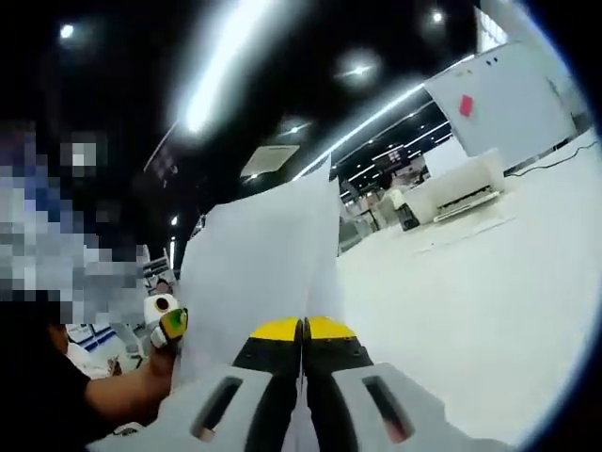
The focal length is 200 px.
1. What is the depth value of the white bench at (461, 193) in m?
0.54 m.
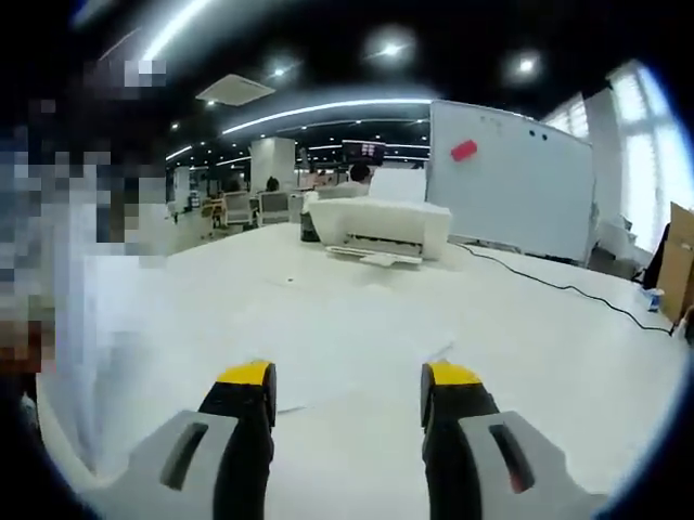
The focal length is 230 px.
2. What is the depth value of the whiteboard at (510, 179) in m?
0.73 m.
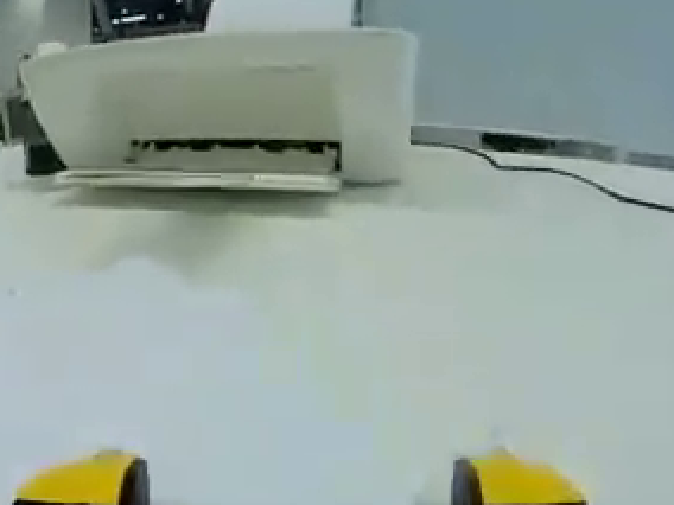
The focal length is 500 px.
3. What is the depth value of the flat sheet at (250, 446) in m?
0.14 m.
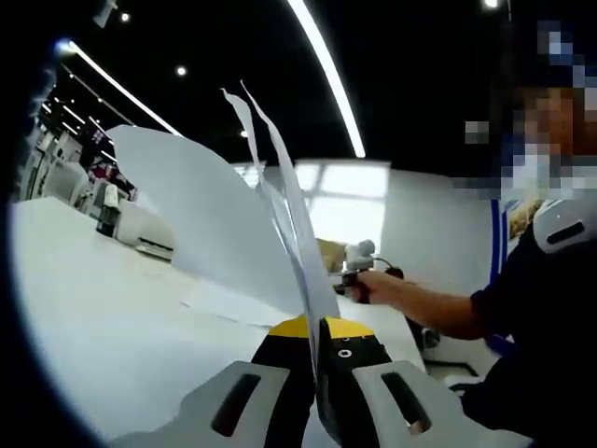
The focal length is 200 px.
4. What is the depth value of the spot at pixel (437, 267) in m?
2.10 m.
